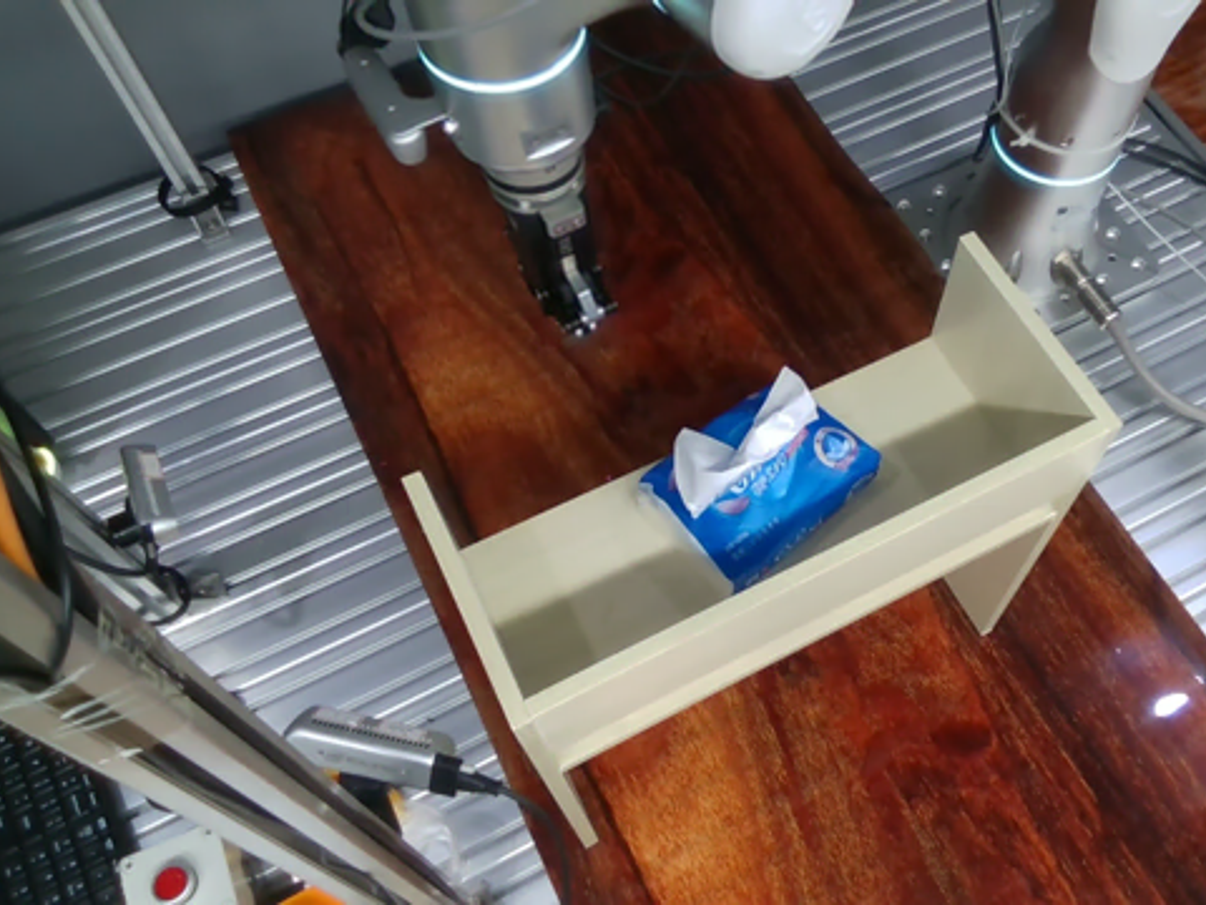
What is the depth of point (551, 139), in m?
0.725
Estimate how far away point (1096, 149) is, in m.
1.039
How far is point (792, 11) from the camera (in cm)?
61.8
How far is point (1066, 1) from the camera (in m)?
0.919
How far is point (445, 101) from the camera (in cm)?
70.6
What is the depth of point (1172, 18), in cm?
91.9
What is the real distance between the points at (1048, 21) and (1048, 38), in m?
0.014
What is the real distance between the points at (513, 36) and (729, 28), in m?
0.125
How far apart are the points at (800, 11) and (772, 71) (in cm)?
3.9
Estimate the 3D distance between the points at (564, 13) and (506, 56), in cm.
4.2
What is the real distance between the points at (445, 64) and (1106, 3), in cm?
50.8
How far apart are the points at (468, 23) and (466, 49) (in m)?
0.019
